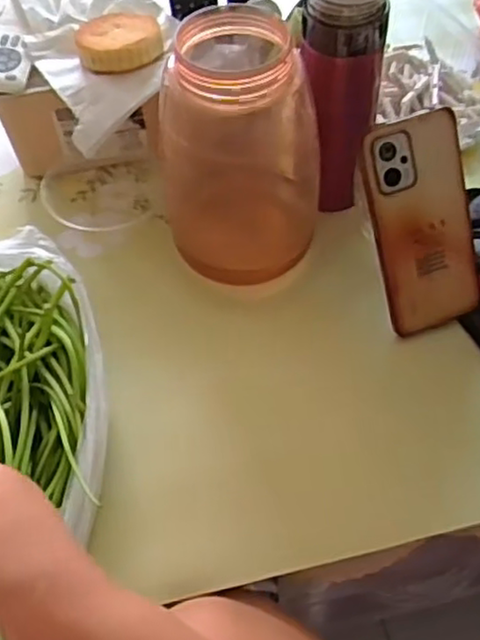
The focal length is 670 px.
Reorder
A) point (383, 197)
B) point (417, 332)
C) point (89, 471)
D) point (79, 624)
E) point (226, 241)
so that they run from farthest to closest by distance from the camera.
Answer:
point (226, 241)
point (417, 332)
point (383, 197)
point (89, 471)
point (79, 624)

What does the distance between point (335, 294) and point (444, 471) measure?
0.162 metres

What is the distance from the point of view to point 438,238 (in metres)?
0.500

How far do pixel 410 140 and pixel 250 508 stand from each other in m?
0.288

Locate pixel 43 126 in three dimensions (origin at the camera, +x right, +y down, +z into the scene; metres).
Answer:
(-0.175, -0.173, 0.589)

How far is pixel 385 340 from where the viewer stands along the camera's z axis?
528 mm

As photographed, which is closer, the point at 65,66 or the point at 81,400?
the point at 81,400

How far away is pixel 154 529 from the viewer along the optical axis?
48.8cm

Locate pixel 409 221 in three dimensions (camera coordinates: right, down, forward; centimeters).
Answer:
(12.7, -7.4, 49.4)

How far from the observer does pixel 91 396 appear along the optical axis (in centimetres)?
45.8

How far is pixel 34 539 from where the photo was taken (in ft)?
1.083

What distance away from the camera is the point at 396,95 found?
0.656 m

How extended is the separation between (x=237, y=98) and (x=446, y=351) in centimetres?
25.1

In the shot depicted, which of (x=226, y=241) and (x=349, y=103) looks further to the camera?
(x=226, y=241)

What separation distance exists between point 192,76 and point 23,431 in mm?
264

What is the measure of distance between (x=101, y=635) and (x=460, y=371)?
320mm

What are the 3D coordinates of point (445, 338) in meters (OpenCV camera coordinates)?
(0.163, 0.014, 0.527)

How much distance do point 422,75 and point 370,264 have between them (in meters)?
0.259

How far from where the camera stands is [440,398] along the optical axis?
50.3 centimetres

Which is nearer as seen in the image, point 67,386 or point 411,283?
point 67,386

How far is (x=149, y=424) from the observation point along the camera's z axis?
0.524 meters

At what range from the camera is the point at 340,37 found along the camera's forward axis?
0.474 metres

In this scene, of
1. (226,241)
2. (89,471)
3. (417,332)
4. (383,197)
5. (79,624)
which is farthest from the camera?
(226,241)
